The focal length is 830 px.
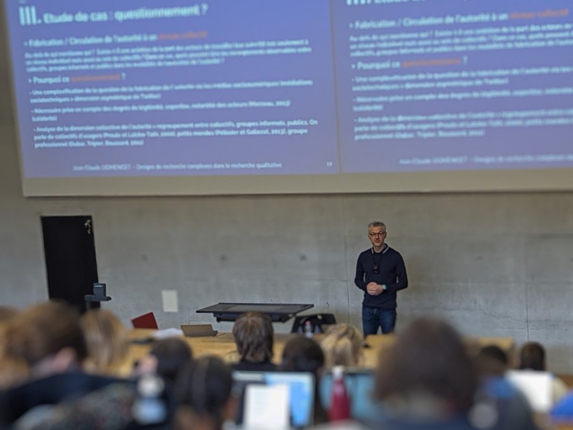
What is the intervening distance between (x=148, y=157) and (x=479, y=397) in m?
5.64

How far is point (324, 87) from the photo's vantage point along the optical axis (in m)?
6.83

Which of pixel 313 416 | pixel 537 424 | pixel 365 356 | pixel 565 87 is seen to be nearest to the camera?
pixel 537 424

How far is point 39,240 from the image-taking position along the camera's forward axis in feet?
26.7

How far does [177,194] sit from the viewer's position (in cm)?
752

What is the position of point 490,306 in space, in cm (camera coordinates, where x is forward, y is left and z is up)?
(676, -167, -75)

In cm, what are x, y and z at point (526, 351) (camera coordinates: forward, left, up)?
(426, -124, -70)

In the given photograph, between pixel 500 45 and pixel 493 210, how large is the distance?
1299 mm

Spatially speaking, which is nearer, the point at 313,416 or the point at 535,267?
the point at 313,416

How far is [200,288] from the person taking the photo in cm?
764

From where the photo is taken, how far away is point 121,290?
7.91 m

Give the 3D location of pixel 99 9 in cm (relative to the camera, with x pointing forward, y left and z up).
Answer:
(739, 164, 181)

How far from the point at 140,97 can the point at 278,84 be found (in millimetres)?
1288

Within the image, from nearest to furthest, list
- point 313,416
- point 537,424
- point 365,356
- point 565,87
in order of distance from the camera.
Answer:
point 537,424, point 313,416, point 365,356, point 565,87

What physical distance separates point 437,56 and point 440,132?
1.93 ft

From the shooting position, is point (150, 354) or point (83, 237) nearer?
point (150, 354)

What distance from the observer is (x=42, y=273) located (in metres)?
8.16

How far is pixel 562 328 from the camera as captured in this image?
6559 millimetres

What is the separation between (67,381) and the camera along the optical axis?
109 inches

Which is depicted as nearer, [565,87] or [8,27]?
[565,87]

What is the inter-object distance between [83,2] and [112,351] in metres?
5.07

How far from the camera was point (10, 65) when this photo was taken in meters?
7.88

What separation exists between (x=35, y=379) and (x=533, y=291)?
4764 millimetres
